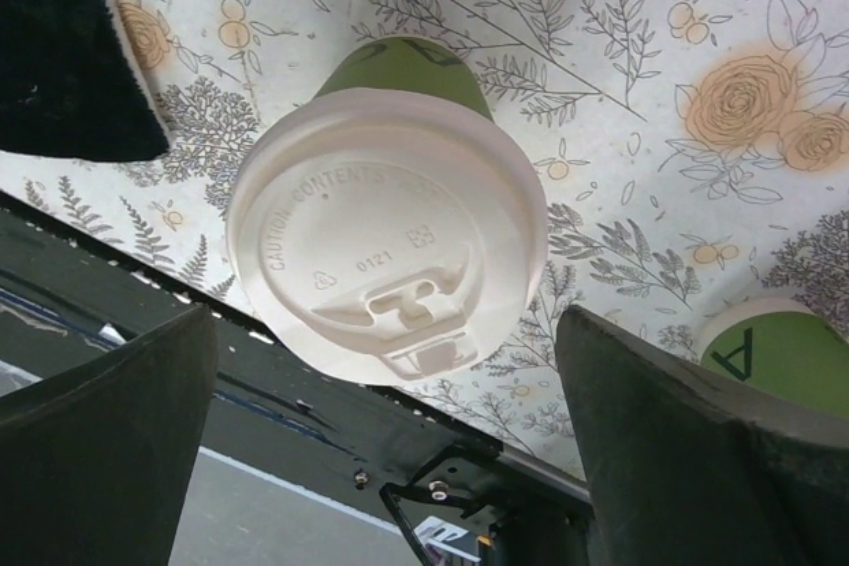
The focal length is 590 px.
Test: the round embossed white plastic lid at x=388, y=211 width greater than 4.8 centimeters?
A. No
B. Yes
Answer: B
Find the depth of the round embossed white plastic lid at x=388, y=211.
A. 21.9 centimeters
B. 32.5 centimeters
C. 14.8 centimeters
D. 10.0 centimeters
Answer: C
